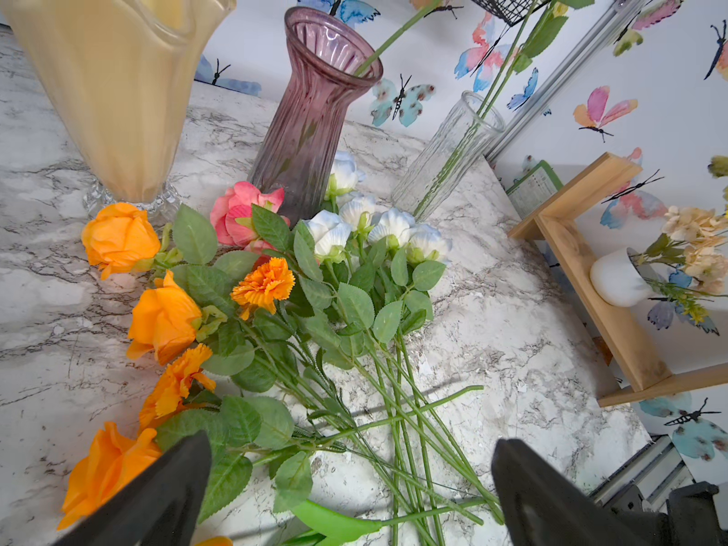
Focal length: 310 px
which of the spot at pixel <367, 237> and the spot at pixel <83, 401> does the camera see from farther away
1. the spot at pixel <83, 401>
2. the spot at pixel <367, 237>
2
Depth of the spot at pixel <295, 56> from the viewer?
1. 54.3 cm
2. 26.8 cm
2
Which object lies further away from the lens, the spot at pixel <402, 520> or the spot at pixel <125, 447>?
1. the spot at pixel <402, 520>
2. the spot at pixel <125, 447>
1
